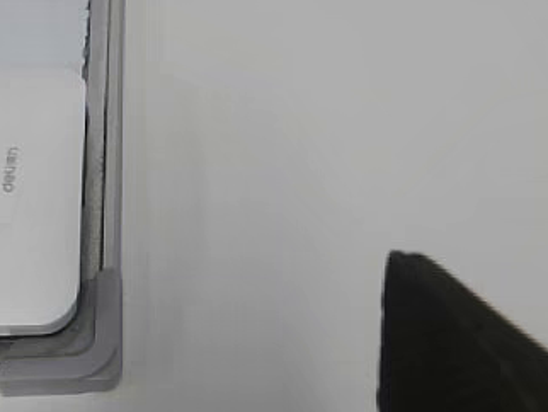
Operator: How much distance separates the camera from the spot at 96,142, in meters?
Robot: 0.388
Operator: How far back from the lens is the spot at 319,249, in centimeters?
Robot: 38.7
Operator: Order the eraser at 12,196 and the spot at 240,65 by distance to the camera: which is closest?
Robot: eraser at 12,196
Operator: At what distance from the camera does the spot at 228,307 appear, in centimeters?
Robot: 36.5
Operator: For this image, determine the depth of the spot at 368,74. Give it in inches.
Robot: 17.6
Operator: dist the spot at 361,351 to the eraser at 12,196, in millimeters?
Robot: 160
